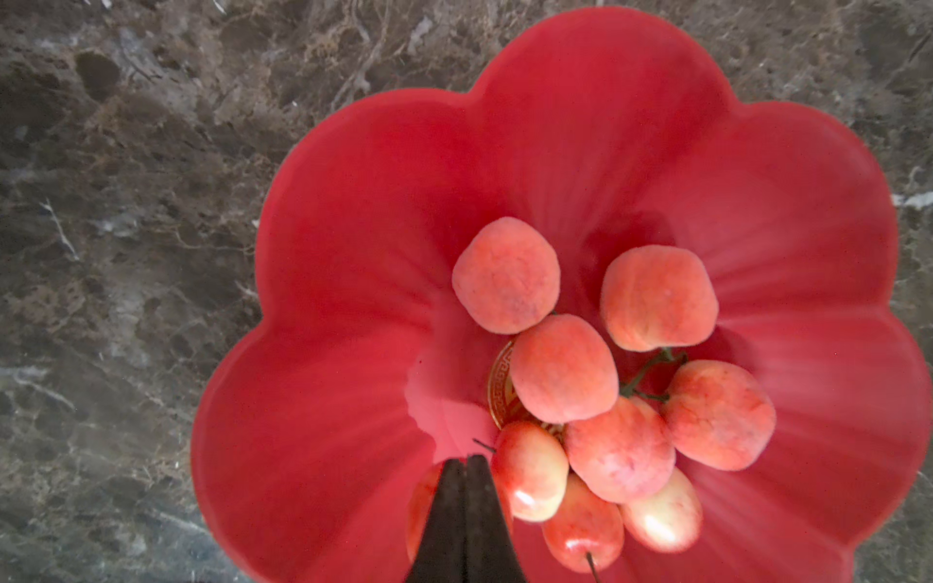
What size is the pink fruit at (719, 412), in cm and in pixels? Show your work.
True span: about 3.9 cm
Opposite edges: (699, 461), (739, 366)
Apparent span = sqrt((739 - 699)^2 + (461 - 366)^2) = 103 px
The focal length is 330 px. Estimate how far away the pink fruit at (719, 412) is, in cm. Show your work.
Distance from the camera = focal length * true span / apparent span = 330 * 3.9 / 103 = 12.5 cm
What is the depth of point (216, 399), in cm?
10.0
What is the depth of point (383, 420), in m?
0.147
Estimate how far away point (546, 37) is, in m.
0.096
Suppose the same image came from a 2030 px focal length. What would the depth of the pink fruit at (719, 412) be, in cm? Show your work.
Distance from the camera = focal length * true span / apparent span = 2030 * 3.9 / 103 = 76.9 cm
